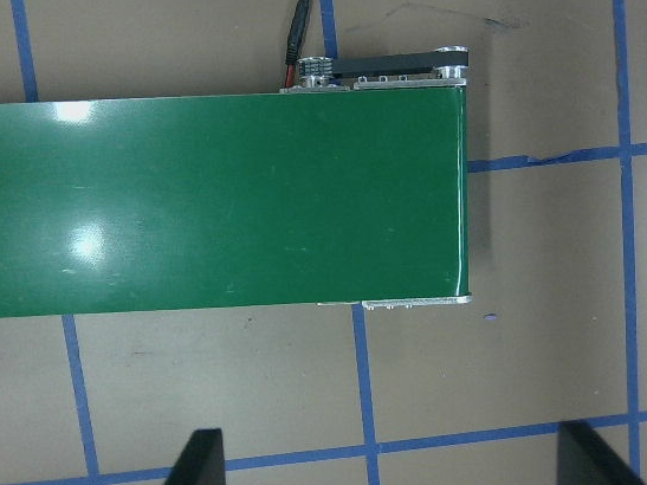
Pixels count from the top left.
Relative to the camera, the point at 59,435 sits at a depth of 49.1 centimeters.
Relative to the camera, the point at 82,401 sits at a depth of 48.6 centimeters.
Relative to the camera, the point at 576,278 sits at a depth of 46.7 centimeters.
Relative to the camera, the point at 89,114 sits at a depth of 37.8 centimeters.
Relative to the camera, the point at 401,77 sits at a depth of 38.8 centimeters.
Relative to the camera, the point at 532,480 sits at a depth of 49.5 centimeters.
